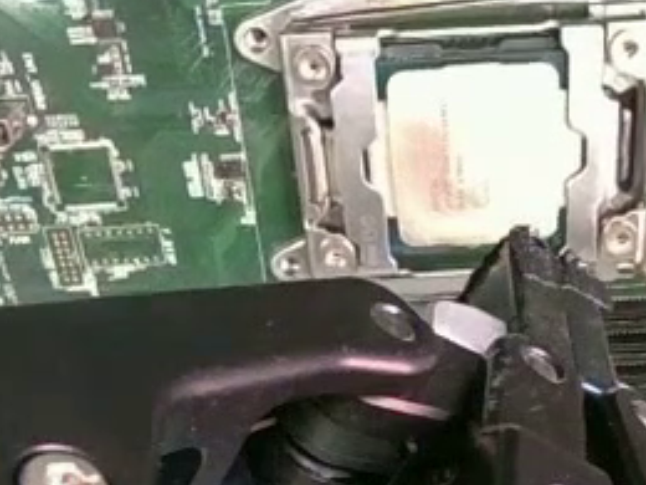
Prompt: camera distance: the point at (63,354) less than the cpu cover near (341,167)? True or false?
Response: True.

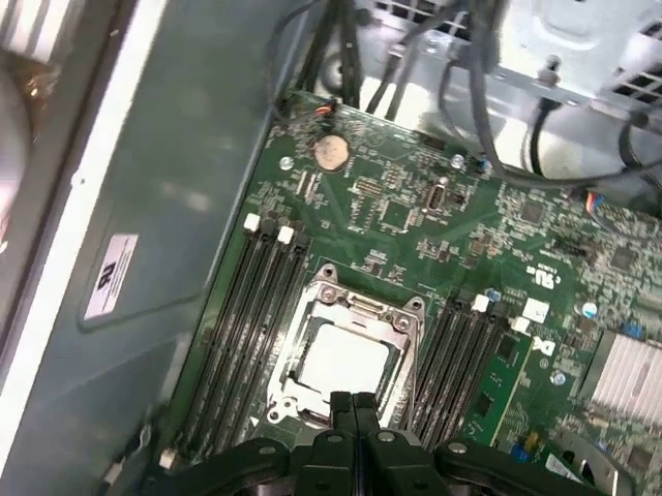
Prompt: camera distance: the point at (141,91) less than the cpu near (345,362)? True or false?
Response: True.

